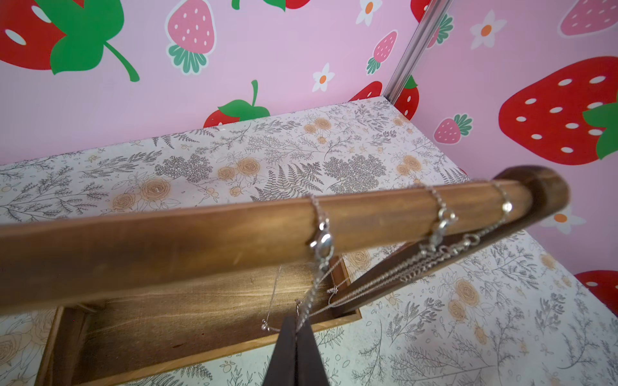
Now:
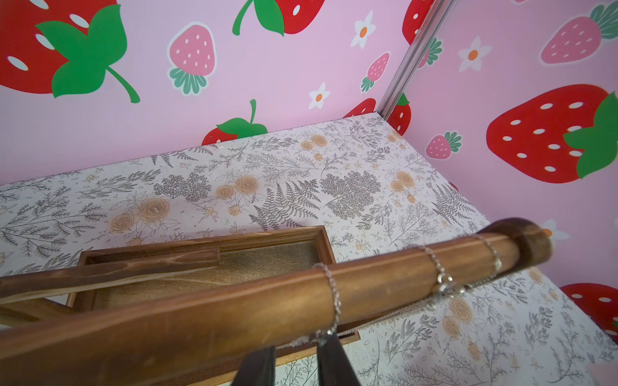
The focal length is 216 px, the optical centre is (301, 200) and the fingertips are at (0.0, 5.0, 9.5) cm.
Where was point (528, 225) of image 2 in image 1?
[543, 169]
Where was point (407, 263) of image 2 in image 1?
[403, 197]
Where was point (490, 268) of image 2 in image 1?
[498, 212]
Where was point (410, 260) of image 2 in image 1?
[407, 195]
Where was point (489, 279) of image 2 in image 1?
[497, 227]
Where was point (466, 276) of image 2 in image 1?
[471, 217]
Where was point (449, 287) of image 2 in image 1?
[451, 224]
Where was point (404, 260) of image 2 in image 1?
[400, 194]
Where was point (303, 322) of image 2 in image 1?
[282, 244]
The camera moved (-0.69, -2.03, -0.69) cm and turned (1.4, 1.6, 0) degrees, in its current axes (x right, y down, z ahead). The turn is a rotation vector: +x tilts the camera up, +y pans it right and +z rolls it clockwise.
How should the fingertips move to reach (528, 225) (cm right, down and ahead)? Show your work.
Match in image 1: (543, 169)
Lens distortion: small
Without the rotation = (543, 169) rotated by (-1.4, -1.6, 0) degrees = (529, 175)
Disparity in y = 175 − 225 = -50 px
Pixels from centre = 175 − 200 = -25 px
Depth = (focal length × move down − pixels from centre × move ahead) / disparity = (216 × (-2.03) − (-25) × (-0.69)) / (-50) = (-438.48 − 17.25) / (-50) = -455.73 / (-50) = 9.1 cm
Right of the camera = (x − centre x) × depth / focal length = (528 − 301) × 9.1 / 216 = 9.6 cm
Down from the camera = (y − centre y) × depth / focal length = (225 − 200) × 9.1 / 216 = 1.1 cm
From the fingertips = (right, down, depth) − fingertips = (9.6, 1.1, 9.1) − (0.0, 5.0, 9.5) = (9.6, -3.9, -0.4) cm
If I closed now, would that point be between the fingertips? no
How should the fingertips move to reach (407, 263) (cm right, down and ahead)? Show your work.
Match in image 1: (403, 197)
Lens distortion: small
Without the rotation = (403, 197) rotated by (-1.4, -1.6, 0) degrees = (396, 202)
Disparity in y = 202 − 263 = -61 px
Pixels from centre = 202 − 200 = 2 px
Depth = (focal length × move down − pixels from centre × move ahead) / disparity = (216 × (-2.03) − 2 × (-0.69)) / (-61) = (-438.48 − (-1.38)) / (-61) = -437.1 / (-61) = 7.2 cm
Right of the camera = (x − centre x) × depth / focal length = (407 − 301) × 7.2 / 216 = 3.5 cm
Down from the camera = (y − centre y) × depth / focal length = (263 − 200) × 7.2 / 216 = 2.1 cm
From the fingertips = (right, down, depth) − fingertips = (3.5, 2.1, 7.2) − (0.0, 5.0, 9.5) = (3.5, -2.9, -2.3) cm
If I closed now, would that point be between the fingertips? no
